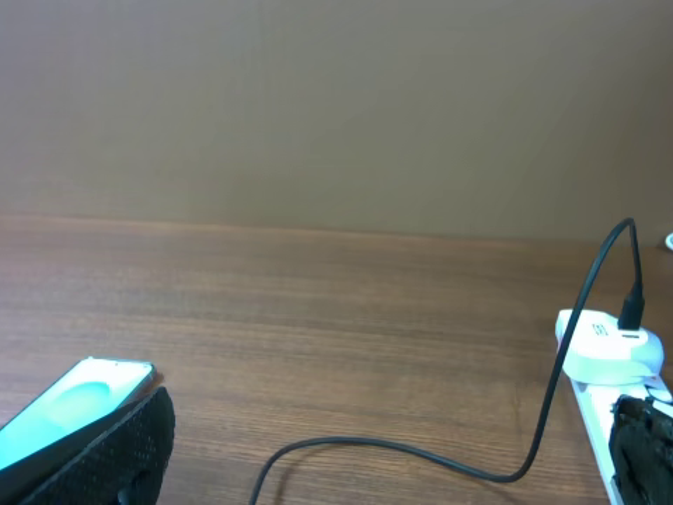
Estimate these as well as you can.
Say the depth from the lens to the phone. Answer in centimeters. approximately 35.1 cm
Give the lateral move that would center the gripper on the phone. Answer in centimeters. 22.6 cm left
